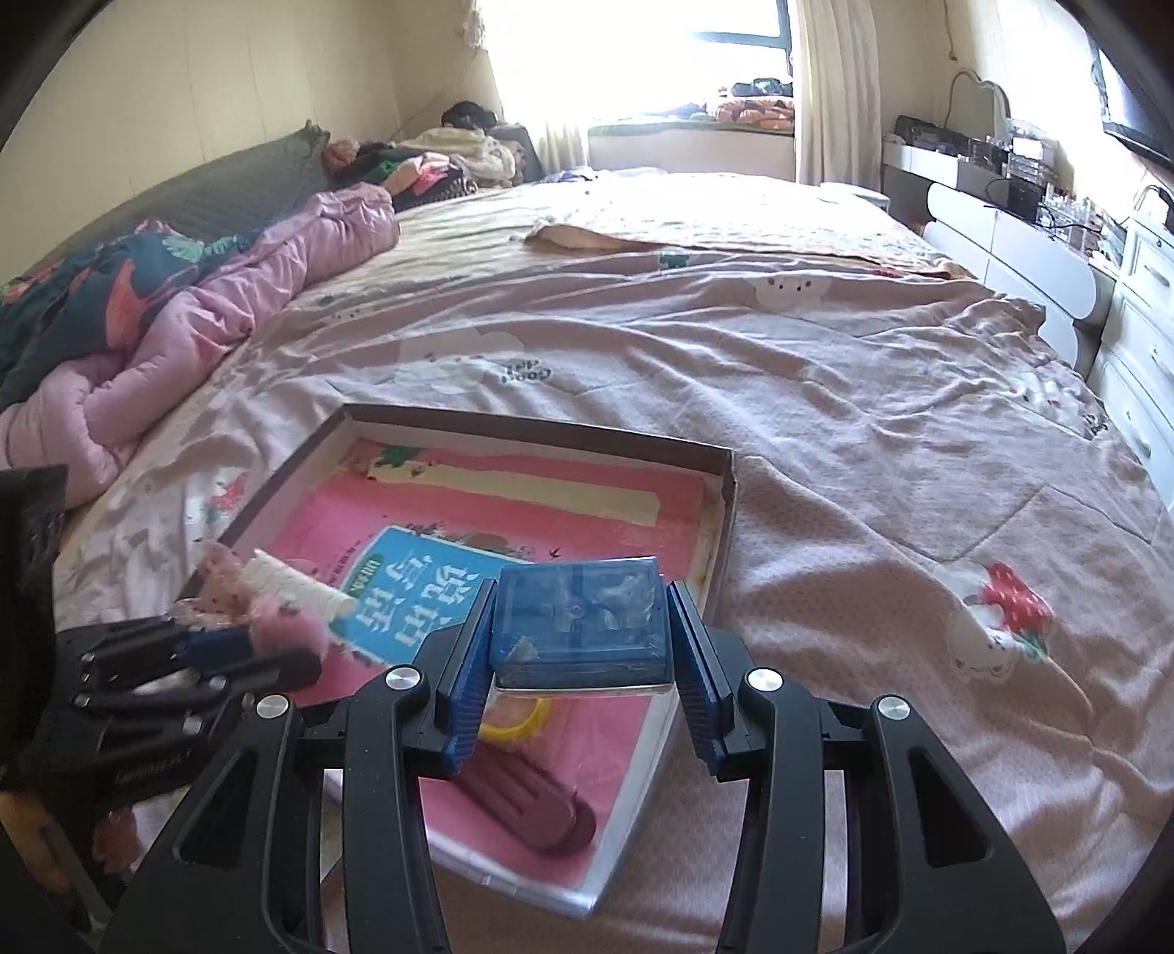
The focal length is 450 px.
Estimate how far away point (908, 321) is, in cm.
37.0
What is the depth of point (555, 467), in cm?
28.3
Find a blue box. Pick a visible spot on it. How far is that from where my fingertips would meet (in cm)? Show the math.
Where the fingertips would meet: pixel (586, 606), depth: about 12.9 cm
Blue box: pixel (580, 624), depth: about 9.9 cm
Forward = object depth - fingertip depth = 9.9 - 12.9 = -3.0 cm
Right of the fingertips: about -0.2 cm
Down from the fingertips: about -0.4 cm
Straight-line distance = sqrt(forward^2 + right^2 + down^2) = sqrt((-3.0)^2 + (-0.2)^2 + (-0.4)^2) = 3.0 cm
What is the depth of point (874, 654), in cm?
16.4
